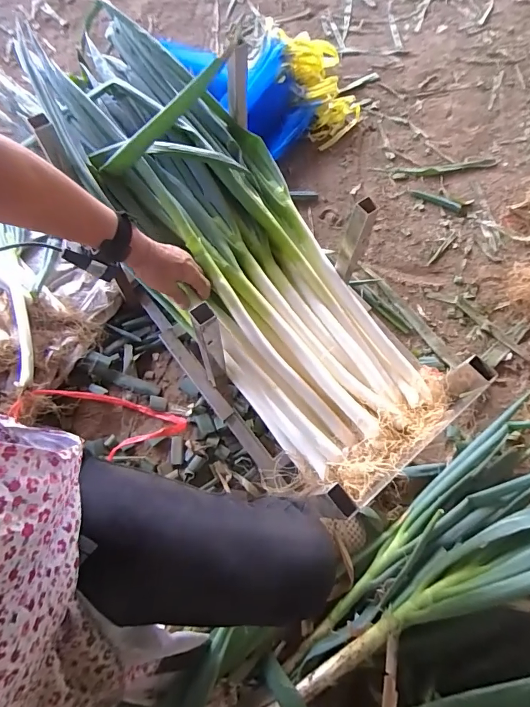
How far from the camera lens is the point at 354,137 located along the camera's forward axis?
1.24m

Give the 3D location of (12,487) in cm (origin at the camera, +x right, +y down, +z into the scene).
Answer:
(-16.2, 8.6, 25.5)

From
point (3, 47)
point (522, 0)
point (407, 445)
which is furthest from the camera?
point (522, 0)

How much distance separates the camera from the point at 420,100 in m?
1.32

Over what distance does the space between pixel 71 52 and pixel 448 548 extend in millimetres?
1758

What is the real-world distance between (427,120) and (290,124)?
0.47 meters

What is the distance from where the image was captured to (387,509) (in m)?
0.82

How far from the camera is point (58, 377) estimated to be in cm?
84.5

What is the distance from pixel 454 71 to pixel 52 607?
1818 mm

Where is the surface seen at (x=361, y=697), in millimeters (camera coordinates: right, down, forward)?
(173, 618, 715)

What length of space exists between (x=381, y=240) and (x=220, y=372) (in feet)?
1.93

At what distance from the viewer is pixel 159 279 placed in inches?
21.55

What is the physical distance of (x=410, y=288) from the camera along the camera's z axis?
3.371 ft

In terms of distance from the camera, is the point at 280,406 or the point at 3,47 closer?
the point at 280,406

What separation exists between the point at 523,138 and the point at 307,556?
1.49 metres

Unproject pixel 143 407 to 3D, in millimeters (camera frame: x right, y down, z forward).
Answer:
(-269, 119, 877)

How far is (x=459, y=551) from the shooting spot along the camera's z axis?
2.428 ft

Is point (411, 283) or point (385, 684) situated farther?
point (411, 283)

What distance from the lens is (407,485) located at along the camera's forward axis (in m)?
0.85

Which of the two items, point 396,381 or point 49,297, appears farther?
point 49,297

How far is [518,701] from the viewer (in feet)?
2.00

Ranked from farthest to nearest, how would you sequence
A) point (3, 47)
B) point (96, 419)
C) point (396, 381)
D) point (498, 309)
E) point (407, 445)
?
point (3, 47) > point (498, 309) > point (96, 419) > point (396, 381) > point (407, 445)

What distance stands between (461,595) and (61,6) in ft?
6.36
